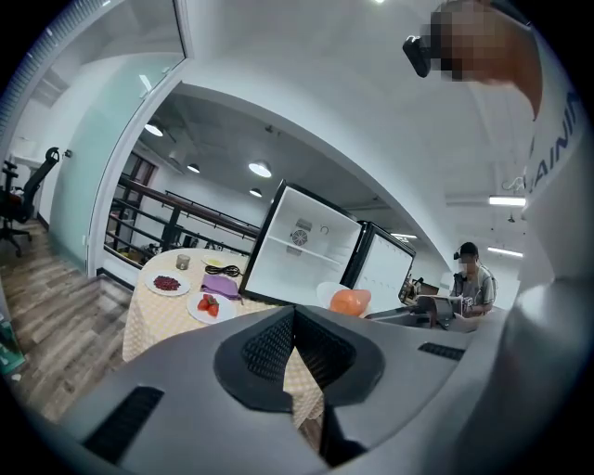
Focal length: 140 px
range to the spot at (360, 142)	143.9 cm
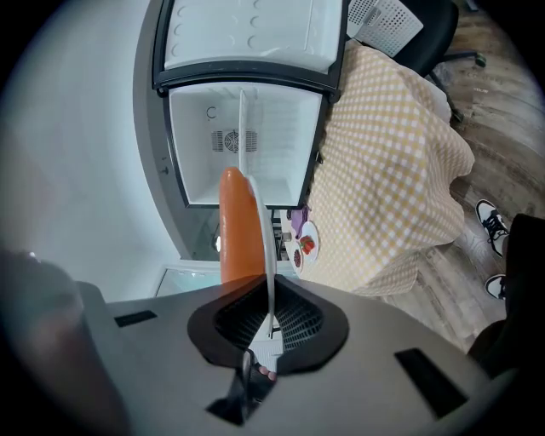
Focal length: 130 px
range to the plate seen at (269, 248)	10.6 cm
